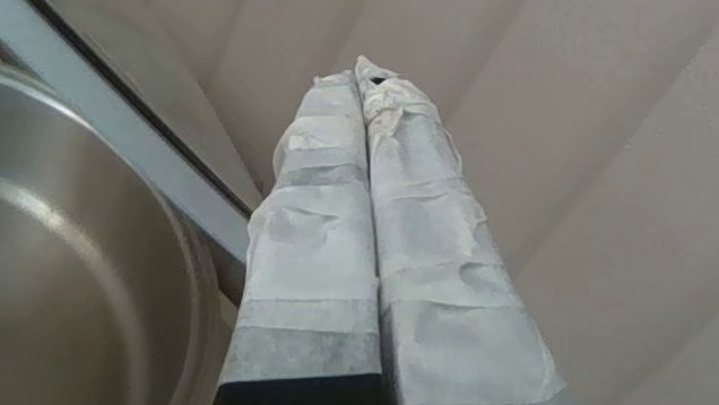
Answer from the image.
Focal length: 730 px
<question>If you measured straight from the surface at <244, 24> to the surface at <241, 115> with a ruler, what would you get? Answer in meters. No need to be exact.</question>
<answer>0.06m</answer>
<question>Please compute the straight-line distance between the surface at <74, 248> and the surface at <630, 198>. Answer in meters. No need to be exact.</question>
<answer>0.32m</answer>
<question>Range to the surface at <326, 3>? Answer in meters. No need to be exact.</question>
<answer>0.41m</answer>
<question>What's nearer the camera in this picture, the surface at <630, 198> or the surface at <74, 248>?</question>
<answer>the surface at <630, 198></answer>
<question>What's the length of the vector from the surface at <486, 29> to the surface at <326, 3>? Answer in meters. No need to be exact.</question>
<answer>0.10m</answer>
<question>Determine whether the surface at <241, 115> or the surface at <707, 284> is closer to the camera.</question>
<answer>the surface at <707, 284></answer>
